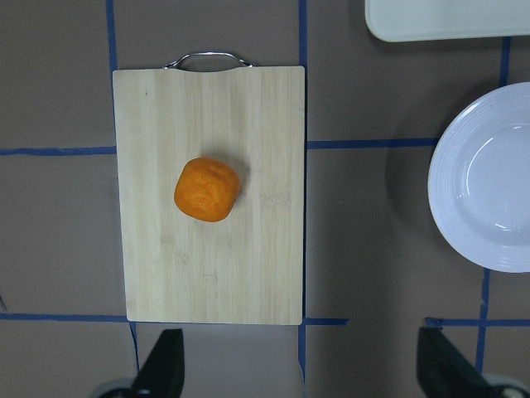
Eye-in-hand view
hmm, the orange at [209, 186]... left of my hand or right?
Left.
Measure the gap from the fingertips to the white round plate at [479, 172].
17 in.
Camera-to-orange at [209, 186] range?
16 in.
